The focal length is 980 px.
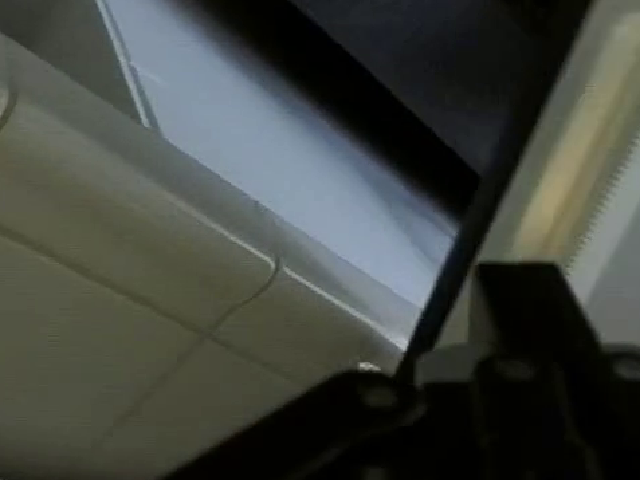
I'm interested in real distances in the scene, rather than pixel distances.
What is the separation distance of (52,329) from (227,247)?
8.9 cm

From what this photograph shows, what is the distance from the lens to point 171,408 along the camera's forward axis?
1.687 ft

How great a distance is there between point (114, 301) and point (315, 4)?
35.8cm

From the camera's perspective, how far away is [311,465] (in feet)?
0.349

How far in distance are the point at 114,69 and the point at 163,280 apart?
175mm

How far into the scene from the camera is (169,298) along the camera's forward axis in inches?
18.31

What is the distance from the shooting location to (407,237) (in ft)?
2.621

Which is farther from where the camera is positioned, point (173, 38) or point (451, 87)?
point (451, 87)

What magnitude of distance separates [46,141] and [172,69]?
0.259m

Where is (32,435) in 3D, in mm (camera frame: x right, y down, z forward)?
(-144, 98, 497)

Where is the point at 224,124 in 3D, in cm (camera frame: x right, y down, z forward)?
(-6.2, -7.6, 64.1)

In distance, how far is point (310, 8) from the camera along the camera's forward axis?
0.743 meters

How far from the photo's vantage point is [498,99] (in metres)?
0.839

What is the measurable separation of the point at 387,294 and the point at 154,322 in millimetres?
140

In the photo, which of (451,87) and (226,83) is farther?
(451,87)

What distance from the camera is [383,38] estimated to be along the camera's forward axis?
30.27 inches

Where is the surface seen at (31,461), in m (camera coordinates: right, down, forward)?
(-0.148, 0.114, 0.508)

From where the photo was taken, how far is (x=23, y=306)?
443 millimetres

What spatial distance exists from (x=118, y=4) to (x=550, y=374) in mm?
590

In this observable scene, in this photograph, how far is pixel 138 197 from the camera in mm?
425
